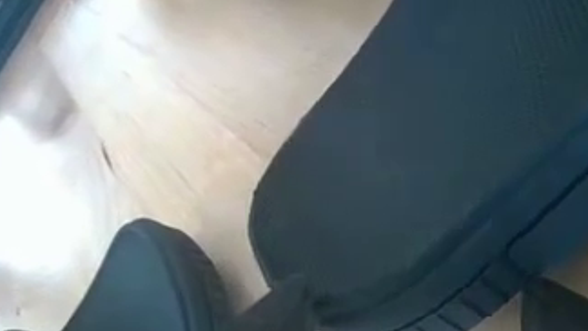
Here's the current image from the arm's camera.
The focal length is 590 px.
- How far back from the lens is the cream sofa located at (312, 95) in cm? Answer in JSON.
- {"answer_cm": null}
